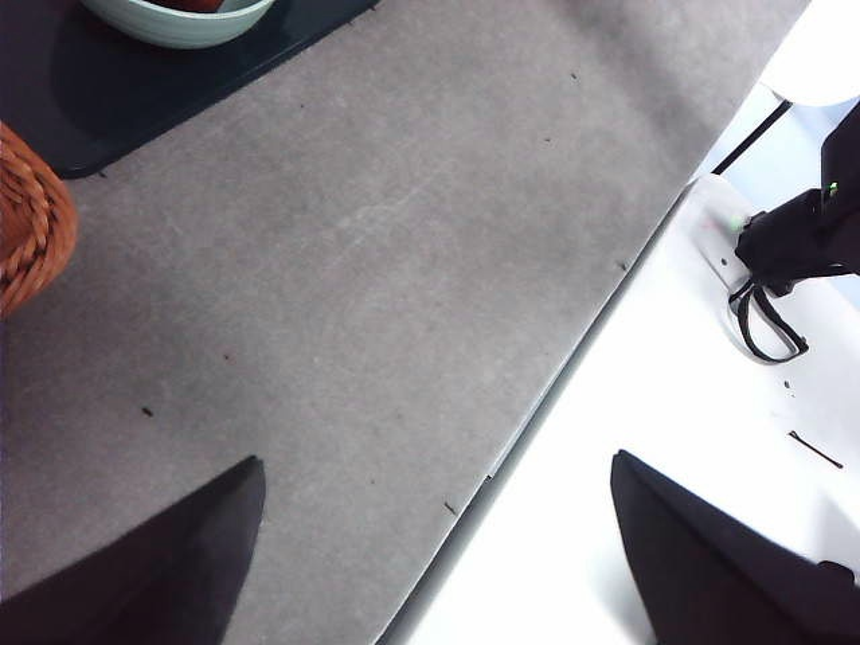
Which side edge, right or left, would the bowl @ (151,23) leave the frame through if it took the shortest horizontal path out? left
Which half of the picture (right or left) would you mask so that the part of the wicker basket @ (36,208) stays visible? right
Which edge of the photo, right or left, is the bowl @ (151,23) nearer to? left
